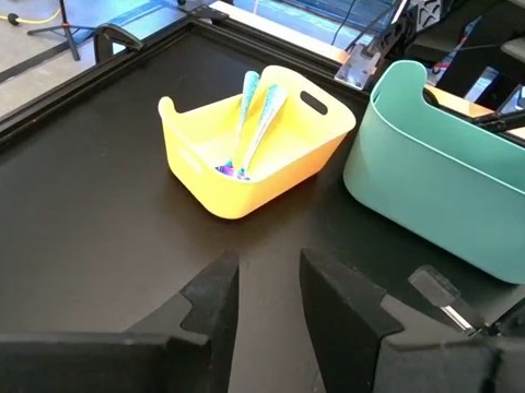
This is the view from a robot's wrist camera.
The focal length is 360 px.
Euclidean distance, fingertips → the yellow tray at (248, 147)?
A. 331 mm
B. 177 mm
A
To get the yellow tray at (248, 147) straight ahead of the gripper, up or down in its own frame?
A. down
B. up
A
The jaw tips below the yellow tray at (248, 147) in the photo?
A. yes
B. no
A
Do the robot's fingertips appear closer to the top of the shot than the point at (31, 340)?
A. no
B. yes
B
